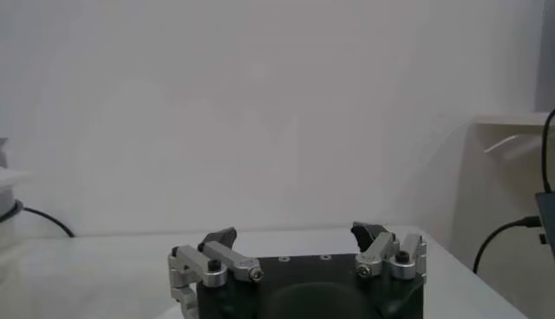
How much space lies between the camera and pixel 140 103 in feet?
1.81

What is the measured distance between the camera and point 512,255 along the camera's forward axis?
0.53 m

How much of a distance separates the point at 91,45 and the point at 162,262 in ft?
1.39

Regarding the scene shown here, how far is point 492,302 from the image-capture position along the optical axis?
1.116 feet

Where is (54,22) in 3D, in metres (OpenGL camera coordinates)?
(-0.421, 0.264, -0.526)

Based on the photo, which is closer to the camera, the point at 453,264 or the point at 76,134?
the point at 453,264

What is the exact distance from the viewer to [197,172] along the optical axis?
580 millimetres

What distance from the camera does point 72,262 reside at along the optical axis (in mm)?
493

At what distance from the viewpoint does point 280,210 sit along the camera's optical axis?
0.59m

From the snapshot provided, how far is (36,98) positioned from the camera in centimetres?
55.1

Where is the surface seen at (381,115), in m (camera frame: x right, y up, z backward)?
(0.199, 0.096, -0.556)

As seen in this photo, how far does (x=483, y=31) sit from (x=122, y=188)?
0.77 meters

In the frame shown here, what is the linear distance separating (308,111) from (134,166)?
36.6cm

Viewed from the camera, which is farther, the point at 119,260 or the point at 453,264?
the point at 119,260

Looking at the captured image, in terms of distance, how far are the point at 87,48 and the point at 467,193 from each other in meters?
0.80

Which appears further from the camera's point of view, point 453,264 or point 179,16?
point 179,16

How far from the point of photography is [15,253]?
234mm

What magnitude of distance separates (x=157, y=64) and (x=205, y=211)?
0.30m

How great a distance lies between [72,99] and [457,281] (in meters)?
0.73

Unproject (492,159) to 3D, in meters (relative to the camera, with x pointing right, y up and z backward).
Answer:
(0.400, 0.010, -0.532)

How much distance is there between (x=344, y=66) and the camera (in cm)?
53.9

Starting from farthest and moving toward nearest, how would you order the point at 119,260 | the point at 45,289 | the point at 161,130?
1. the point at 161,130
2. the point at 119,260
3. the point at 45,289

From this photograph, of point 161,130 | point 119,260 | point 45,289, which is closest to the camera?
point 45,289
